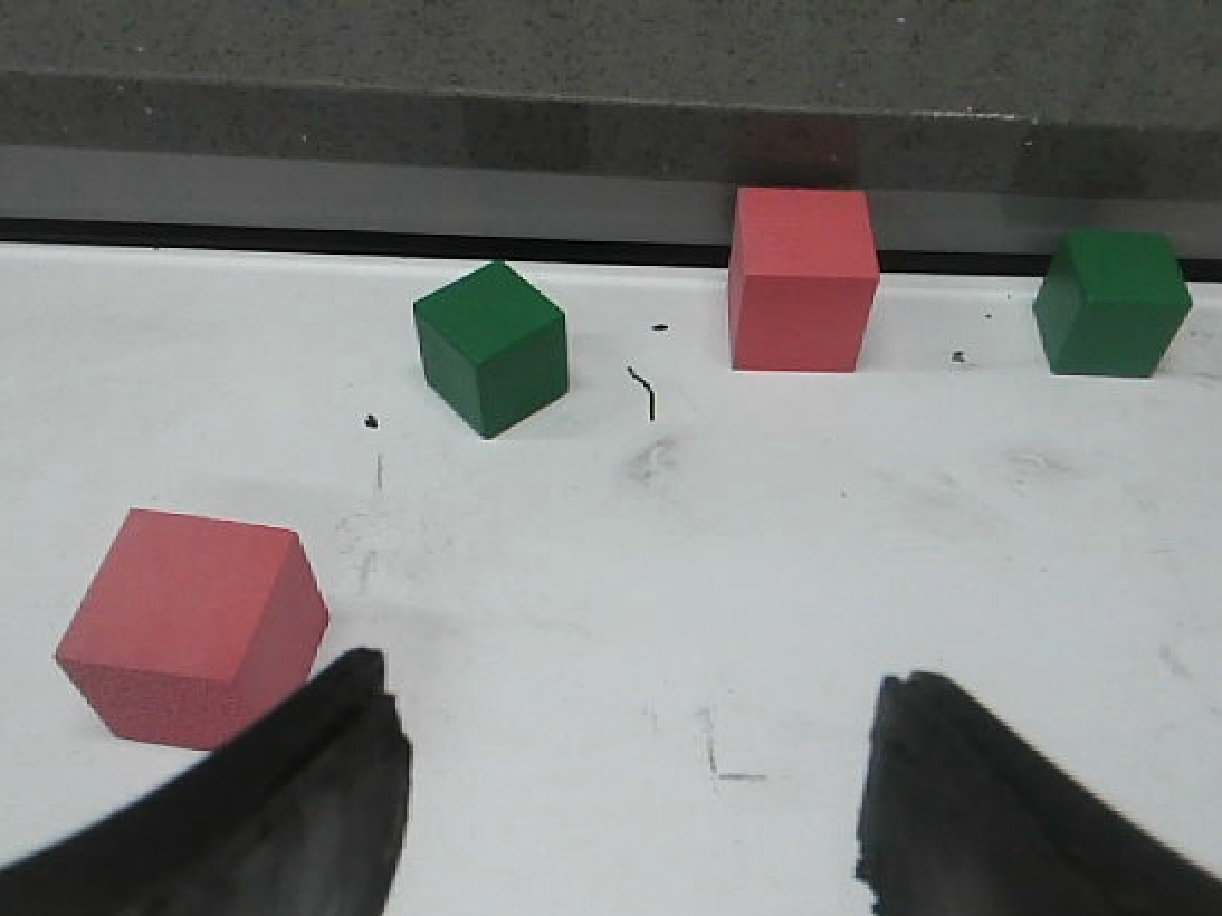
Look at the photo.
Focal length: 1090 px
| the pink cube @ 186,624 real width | 8.0 cm |
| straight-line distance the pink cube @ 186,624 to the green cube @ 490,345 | 16.4 cm |
